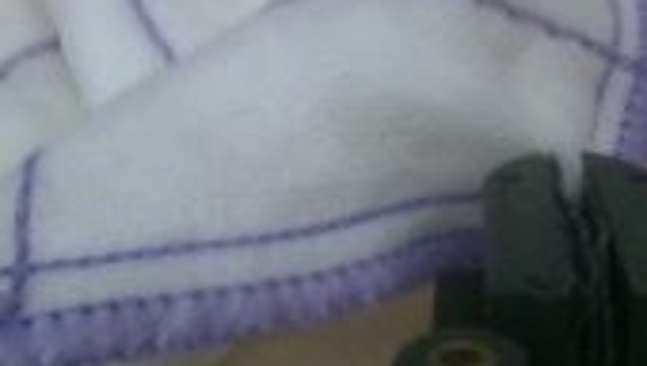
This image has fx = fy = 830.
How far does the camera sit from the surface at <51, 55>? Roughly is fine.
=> Roughly 19 centimetres from the viewpoint.
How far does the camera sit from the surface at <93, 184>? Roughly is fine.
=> Roughly 14 centimetres from the viewpoint.
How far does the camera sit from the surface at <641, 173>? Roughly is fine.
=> Roughly 10 centimetres from the viewpoint.
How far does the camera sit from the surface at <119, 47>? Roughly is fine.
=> Roughly 18 centimetres from the viewpoint.
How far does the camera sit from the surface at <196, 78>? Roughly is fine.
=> Roughly 15 centimetres from the viewpoint.
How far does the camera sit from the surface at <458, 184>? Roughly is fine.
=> Roughly 13 centimetres from the viewpoint.
